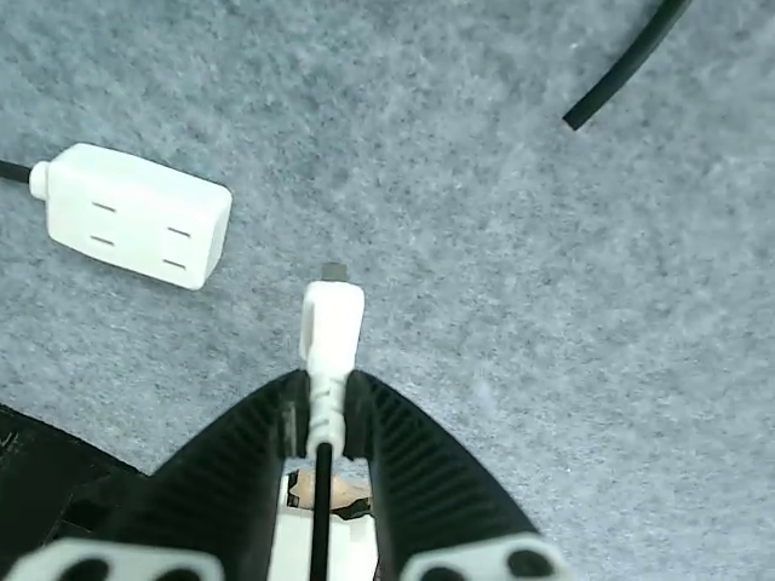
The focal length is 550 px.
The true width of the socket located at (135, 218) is 34mm.
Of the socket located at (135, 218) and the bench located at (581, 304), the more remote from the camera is the bench.
